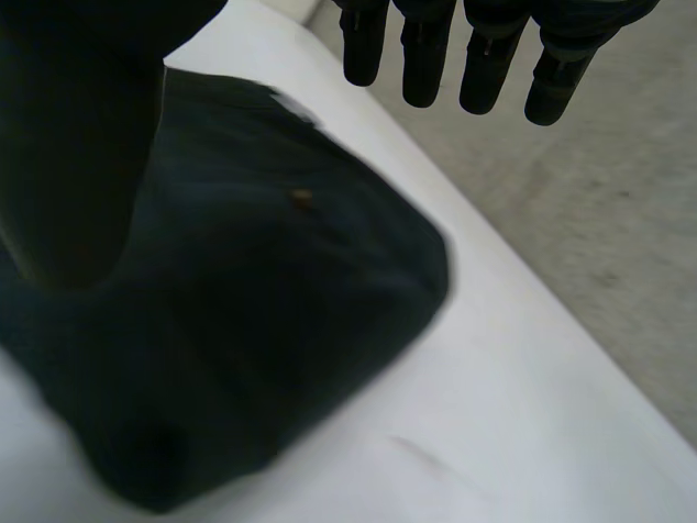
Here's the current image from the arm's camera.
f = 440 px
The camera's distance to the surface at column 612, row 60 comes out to 0.609 m.
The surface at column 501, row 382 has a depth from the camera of 0.355 m.
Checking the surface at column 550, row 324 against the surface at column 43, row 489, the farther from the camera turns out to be the surface at column 550, row 324.
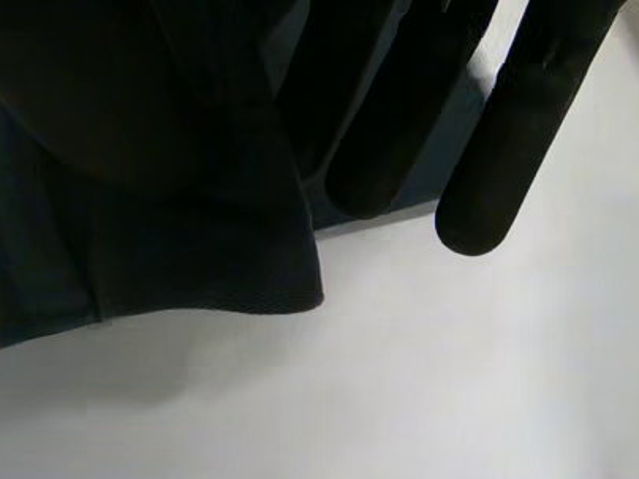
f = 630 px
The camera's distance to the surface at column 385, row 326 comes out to 0.266 m.
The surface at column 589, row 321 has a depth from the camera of 0.371 m.
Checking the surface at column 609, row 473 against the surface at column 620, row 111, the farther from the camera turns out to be the surface at column 620, row 111.
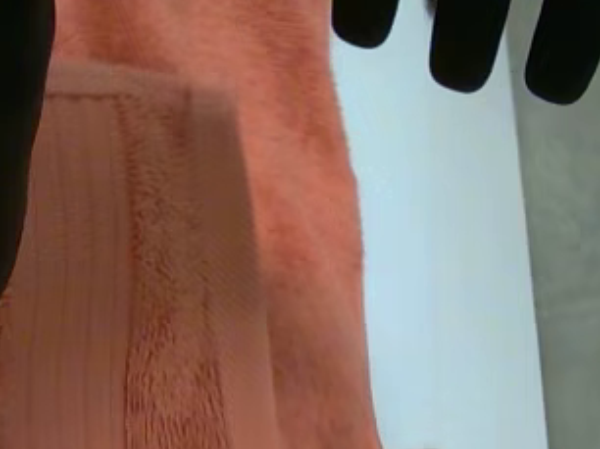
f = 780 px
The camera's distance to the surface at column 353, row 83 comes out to 0.420 m.
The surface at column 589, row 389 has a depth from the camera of 0.539 m.
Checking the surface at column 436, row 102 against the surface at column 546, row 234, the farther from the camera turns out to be the surface at column 546, row 234.
